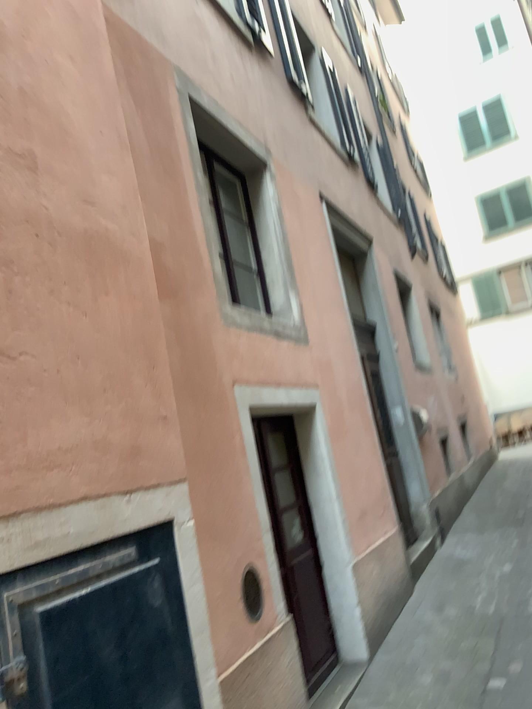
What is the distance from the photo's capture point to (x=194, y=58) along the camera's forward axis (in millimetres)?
3621

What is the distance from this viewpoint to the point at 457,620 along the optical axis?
161 inches

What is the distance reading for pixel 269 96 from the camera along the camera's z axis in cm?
489

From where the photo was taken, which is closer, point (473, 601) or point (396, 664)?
point (396, 664)

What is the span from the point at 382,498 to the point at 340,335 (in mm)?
1382

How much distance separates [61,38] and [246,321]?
1.69 meters

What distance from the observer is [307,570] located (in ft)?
12.4

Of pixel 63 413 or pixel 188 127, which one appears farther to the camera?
pixel 188 127

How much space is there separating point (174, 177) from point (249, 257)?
1192 mm

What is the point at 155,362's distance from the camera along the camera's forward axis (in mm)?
2148

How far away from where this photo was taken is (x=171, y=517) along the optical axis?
202cm

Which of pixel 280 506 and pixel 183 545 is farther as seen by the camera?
pixel 280 506

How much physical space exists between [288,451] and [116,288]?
2.36m

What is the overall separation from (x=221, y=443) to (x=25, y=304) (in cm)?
130

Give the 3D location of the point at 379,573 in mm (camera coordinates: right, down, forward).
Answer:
(810, 1590, 4281)

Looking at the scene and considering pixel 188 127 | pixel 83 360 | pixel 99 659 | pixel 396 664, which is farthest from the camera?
pixel 396 664

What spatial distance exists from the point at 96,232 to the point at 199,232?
1065 millimetres

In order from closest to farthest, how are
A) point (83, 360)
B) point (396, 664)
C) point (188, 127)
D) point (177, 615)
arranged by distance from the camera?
point (83, 360) < point (177, 615) < point (188, 127) < point (396, 664)

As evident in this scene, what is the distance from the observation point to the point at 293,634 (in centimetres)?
292

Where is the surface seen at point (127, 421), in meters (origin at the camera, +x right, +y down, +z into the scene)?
(-0.45, 0.22, 1.94)

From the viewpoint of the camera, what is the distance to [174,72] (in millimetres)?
3277

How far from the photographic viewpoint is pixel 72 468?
1.66 metres

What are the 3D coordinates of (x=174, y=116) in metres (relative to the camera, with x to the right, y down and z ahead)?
(-0.48, -1.24, 3.12)
